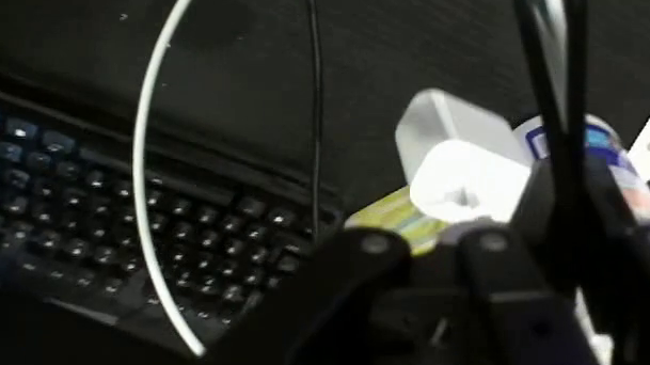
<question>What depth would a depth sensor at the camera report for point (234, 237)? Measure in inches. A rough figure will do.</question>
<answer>23 in.</answer>
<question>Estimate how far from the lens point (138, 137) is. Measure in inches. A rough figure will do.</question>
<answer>21 in.</answer>
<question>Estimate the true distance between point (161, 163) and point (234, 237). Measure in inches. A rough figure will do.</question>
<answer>3 in.</answer>
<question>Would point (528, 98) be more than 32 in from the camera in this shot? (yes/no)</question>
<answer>No.</answer>
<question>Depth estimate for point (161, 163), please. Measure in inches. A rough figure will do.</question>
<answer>22 in.</answer>
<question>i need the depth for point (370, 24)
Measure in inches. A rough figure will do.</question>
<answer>21 in.</answer>
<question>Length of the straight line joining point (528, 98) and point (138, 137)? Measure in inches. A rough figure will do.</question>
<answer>11 in.</answer>
